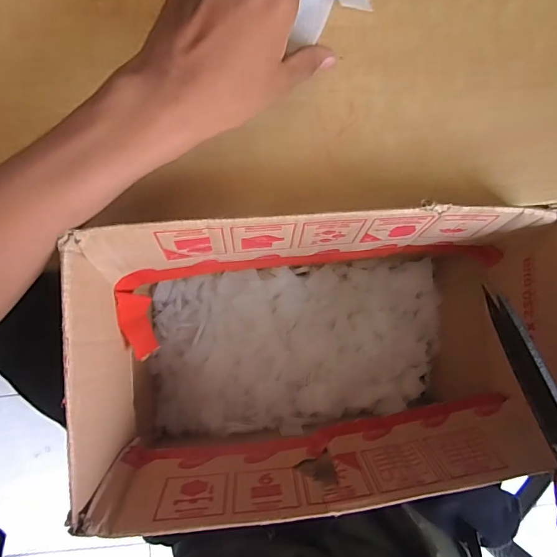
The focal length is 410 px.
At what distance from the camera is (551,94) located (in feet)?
0.989

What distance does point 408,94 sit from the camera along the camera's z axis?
308 mm

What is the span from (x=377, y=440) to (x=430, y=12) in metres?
0.314

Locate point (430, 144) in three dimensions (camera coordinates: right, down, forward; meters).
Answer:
(0.112, -0.096, 0.306)

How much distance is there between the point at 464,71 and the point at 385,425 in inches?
10.54

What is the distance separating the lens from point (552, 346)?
267 mm

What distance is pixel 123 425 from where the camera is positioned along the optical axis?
0.289 m

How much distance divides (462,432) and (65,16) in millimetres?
416

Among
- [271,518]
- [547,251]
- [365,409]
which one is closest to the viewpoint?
[271,518]

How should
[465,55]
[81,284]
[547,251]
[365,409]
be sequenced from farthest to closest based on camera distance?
[365,409] > [465,55] > [547,251] > [81,284]

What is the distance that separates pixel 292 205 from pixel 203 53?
112 mm

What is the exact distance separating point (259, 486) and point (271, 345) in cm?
17.1

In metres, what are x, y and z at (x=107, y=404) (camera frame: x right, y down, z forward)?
(-0.112, 0.084, 0.269)

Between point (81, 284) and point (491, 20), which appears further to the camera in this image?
point (491, 20)

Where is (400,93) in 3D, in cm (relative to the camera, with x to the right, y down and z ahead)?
(9.0, -13.3, 30.9)

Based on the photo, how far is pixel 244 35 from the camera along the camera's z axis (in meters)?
0.236

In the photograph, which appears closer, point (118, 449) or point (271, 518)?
point (271, 518)

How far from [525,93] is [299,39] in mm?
169

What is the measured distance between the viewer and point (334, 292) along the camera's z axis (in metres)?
0.436

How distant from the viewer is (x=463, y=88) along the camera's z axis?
1.007 feet

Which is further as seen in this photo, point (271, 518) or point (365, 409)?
point (365, 409)

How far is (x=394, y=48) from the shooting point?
0.313m

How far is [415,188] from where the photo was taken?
305 mm
